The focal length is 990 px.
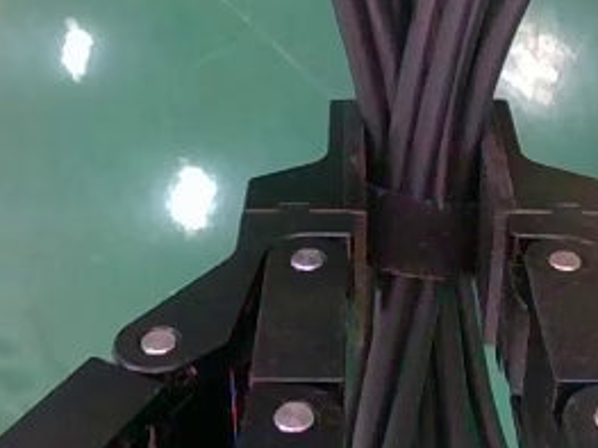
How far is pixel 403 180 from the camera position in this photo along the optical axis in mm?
149

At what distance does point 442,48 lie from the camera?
0.468 ft

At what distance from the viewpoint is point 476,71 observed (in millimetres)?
146

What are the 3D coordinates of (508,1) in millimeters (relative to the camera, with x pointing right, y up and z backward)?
(31, 33, -144)

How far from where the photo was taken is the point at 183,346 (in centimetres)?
11.2

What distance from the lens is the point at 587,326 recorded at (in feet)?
0.358

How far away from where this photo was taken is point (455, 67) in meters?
0.143

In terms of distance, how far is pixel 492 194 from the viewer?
13.8 centimetres

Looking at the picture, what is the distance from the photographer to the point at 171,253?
0.878 metres

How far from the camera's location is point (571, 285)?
0.116m
